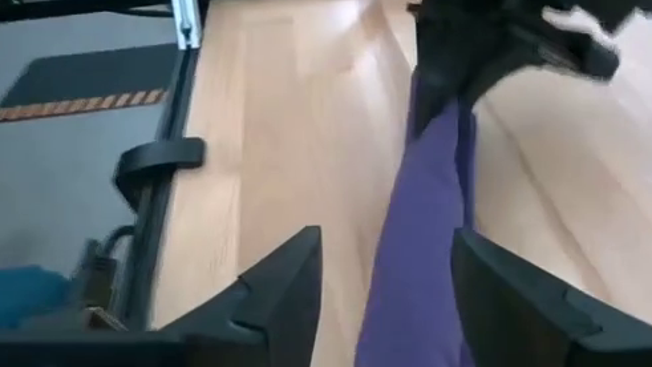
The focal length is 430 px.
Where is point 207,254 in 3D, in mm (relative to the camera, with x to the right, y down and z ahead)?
(-66, 40, 249)

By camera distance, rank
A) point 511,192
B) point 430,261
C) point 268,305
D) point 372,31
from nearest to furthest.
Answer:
point 268,305
point 430,261
point 511,192
point 372,31

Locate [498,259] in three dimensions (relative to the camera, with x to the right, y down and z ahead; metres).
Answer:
(0.034, 0.015, 0.084)

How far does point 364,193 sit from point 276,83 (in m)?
0.140

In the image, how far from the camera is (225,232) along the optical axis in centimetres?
25.8

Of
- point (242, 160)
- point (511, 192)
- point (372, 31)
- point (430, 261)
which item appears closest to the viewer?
point (430, 261)

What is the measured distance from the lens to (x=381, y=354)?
0.589 ft

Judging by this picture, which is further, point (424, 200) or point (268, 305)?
point (424, 200)

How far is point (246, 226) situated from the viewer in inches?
10.20

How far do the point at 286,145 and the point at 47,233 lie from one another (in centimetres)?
116.2

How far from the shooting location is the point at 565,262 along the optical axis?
0.221 metres

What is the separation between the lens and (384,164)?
282 mm

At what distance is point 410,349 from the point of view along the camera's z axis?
17.6cm

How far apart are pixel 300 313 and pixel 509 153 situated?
0.784 feet

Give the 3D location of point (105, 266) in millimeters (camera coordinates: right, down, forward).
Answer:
(-106, 40, 215)

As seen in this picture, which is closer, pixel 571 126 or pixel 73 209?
pixel 571 126

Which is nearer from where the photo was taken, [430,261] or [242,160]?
[430,261]

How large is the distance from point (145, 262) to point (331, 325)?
112 mm

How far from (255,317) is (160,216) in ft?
0.747

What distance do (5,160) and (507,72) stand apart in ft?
5.372

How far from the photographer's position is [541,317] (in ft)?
0.212

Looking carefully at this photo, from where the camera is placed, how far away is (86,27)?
6.645ft

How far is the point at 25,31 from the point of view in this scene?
6.798 ft
